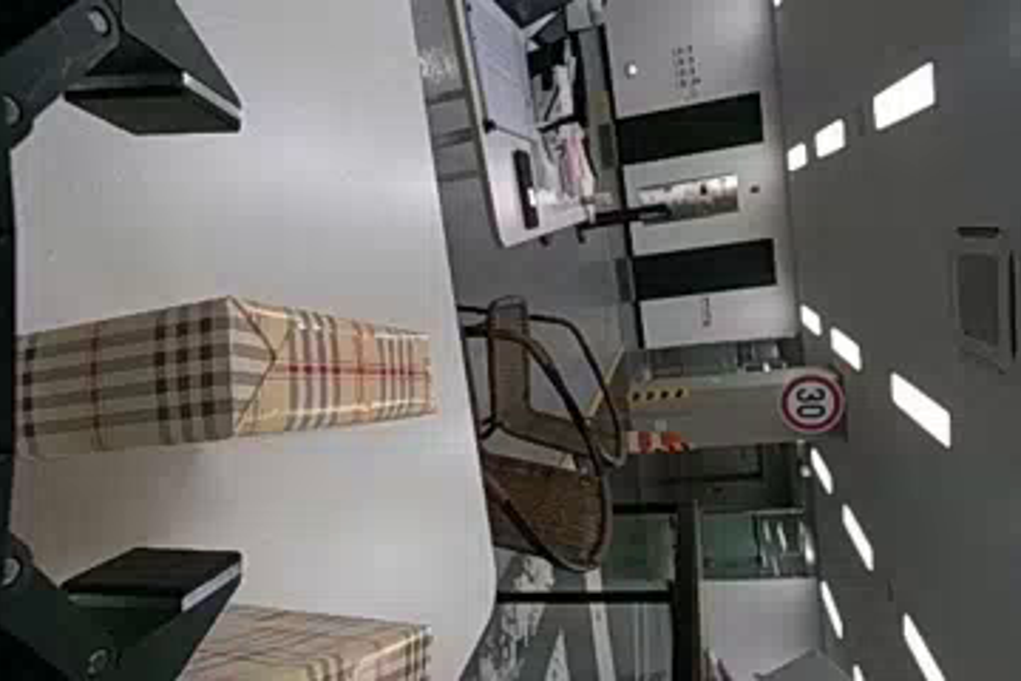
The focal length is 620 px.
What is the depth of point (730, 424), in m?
7.845
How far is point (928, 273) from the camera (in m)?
4.462
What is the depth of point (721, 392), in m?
7.821
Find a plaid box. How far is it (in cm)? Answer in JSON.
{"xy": [154, 375], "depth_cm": 13.4}
